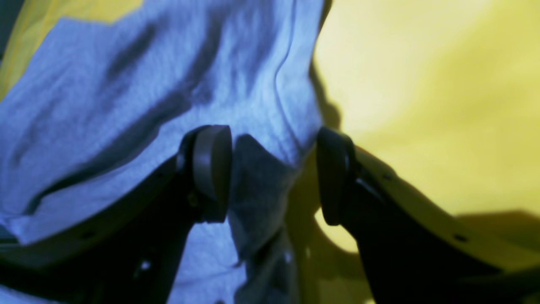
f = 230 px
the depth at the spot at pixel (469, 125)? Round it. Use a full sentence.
From the viewpoint of this photo, the spot at pixel (469, 125) is 0.10 meters away.
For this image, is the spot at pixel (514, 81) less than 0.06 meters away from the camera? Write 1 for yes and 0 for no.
0
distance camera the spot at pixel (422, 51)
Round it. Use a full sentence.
From the look of it, the spot at pixel (422, 51) is 0.12 meters from the camera.
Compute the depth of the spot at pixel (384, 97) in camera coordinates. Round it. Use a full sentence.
Measured from the camera, the spot at pixel (384, 97) is 0.12 meters away.
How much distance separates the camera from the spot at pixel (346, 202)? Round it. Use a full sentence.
The camera's distance to the spot at pixel (346, 202) comes out to 0.09 meters.
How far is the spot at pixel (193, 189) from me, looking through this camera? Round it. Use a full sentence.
The spot at pixel (193, 189) has a depth from the camera of 0.09 meters.
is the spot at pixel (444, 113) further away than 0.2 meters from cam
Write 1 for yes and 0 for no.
0
